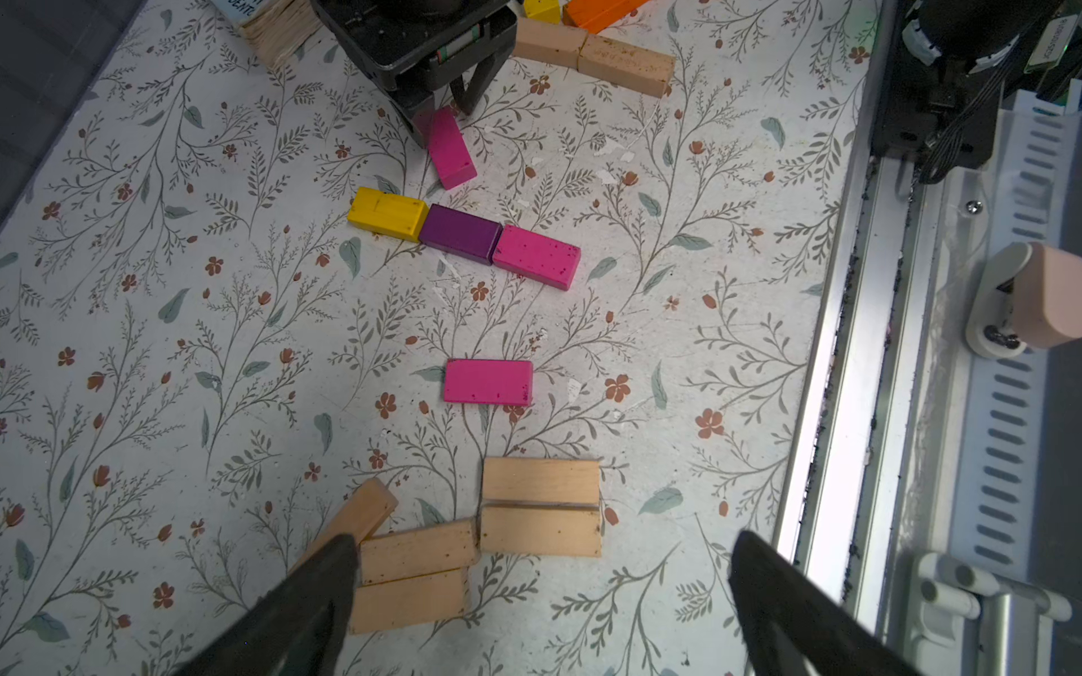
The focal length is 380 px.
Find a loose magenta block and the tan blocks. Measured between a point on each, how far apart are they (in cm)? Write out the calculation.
Loose magenta block: pixel (488, 383), depth ~ 25.8 cm
Tan blocks: pixel (539, 514), depth ~ 23.9 cm
Difference across the image ~ 8.3 cm
Depth difference = 25.8 - 23.9 = 1.9 cm
Distance = sqrt(difference across the image**2 + depth difference**2) = sqrt(8.3**2 + 1.9**2) = 8.5 cm
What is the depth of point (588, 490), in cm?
23.8
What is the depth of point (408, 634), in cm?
24.4
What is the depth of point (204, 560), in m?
0.27
